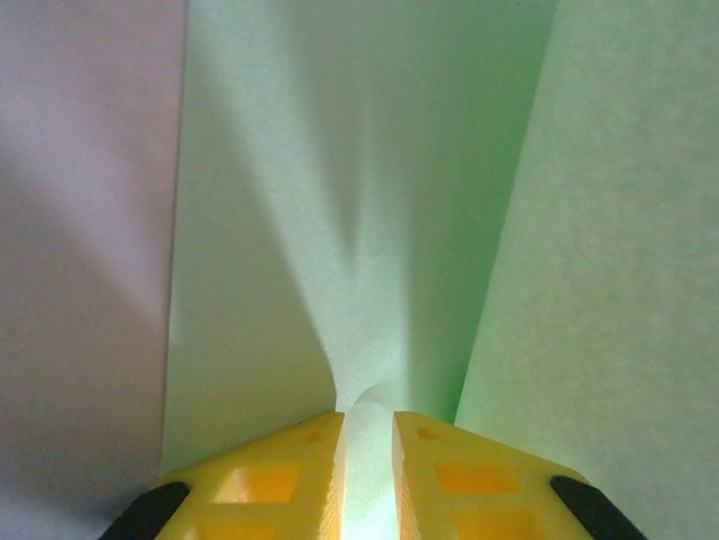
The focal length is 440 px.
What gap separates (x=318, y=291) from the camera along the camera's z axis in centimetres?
7.0

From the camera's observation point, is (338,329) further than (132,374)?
Yes

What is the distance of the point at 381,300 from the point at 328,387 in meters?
0.019

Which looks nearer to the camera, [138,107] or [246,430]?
[138,107]

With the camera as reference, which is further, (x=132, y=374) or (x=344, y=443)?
(x=344, y=443)

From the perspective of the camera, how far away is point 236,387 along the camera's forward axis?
0.220ft

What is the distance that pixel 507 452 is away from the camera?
71 mm

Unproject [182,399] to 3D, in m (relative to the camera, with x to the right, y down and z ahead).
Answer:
(-0.024, 0.018, 0.060)

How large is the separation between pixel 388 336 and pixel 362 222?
29 mm

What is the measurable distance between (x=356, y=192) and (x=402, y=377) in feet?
0.164

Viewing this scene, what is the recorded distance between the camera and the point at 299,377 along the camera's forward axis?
0.077 m

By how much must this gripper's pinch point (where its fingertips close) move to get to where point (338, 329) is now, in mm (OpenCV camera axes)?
(-5, -24, -16)

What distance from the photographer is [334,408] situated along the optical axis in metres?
0.088

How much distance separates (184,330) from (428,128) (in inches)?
1.80

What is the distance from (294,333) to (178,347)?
0.019 m

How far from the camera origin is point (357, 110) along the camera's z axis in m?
0.059

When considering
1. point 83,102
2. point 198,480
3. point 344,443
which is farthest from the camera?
point 344,443

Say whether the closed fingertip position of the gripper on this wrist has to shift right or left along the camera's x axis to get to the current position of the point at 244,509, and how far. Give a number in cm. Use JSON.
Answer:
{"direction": "left", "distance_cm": 1.7}

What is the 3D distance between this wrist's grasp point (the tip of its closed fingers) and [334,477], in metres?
0.025

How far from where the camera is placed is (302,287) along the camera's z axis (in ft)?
0.220

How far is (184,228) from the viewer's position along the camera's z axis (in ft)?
0.164

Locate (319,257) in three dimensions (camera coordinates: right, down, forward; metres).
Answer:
(-0.006, -0.002, 0.066)

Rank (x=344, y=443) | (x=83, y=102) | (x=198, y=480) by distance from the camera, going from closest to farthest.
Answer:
1. (x=83, y=102)
2. (x=198, y=480)
3. (x=344, y=443)

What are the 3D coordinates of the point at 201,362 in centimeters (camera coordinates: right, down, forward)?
(-2.2, 1.3, 6.0)

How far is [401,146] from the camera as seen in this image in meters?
0.067
